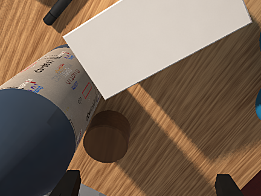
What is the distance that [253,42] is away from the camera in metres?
0.245

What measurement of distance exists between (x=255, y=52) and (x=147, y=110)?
114 mm

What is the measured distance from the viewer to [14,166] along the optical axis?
0.411 feet

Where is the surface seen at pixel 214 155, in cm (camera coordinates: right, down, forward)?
(9.1, 6.2, 29.6)

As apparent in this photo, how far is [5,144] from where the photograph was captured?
0.417ft

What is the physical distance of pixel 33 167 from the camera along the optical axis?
5.22 inches

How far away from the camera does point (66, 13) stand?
25.0 centimetres

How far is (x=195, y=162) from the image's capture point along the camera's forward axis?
0.302 metres

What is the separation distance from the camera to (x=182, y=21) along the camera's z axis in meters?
0.160

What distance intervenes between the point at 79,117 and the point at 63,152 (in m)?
0.034

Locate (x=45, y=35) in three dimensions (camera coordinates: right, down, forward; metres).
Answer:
(-0.079, -0.058, 0.260)

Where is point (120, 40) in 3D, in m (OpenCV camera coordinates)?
(-0.006, -0.034, 0.168)

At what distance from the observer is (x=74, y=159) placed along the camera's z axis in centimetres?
31.5

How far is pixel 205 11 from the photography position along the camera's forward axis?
0.515 ft
